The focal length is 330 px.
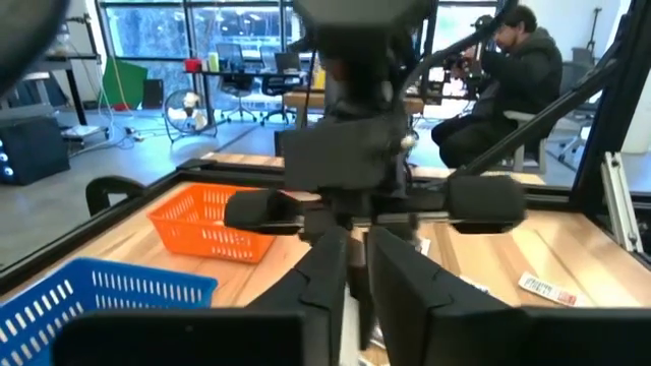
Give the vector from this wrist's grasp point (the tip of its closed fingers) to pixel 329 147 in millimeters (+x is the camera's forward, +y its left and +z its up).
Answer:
(52, 9, 38)

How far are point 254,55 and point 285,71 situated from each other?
48.4 centimetres

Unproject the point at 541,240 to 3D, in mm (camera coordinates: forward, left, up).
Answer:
(465, -304, -77)

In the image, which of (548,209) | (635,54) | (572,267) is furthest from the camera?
(548,209)

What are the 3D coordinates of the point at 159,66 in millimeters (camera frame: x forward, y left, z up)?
(4122, 2122, 1508)

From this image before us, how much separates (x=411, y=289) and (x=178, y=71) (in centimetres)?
470.9

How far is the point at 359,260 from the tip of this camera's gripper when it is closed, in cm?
9.4

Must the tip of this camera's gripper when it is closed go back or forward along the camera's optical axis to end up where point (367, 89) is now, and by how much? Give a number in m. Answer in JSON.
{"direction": "forward", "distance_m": 0.067}

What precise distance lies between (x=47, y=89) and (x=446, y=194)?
4.370 meters

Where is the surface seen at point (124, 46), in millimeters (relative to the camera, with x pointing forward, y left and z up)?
(4048, 2519, 1737)

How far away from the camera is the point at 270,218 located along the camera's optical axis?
0.227m

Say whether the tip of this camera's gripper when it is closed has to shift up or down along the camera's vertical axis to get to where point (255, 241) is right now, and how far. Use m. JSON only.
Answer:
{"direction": "down", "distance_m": 0.046}

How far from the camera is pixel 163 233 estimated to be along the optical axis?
1.353 ft

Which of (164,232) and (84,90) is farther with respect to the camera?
(84,90)

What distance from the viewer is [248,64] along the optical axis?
4.024 m

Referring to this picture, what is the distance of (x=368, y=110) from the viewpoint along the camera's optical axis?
0.177 m

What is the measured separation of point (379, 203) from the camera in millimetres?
206

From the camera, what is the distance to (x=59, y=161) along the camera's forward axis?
2.936 metres

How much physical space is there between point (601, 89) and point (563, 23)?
12.497ft

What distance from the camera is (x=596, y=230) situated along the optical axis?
0.494m

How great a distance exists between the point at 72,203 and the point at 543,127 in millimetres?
2858

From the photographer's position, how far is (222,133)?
3.912 m

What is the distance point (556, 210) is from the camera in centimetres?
54.9

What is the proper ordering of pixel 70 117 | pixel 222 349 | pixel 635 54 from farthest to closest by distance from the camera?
pixel 70 117 > pixel 635 54 > pixel 222 349

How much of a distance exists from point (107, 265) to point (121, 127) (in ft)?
14.735

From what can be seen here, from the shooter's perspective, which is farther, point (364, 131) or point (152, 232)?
point (152, 232)

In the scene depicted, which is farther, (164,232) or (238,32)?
(238,32)
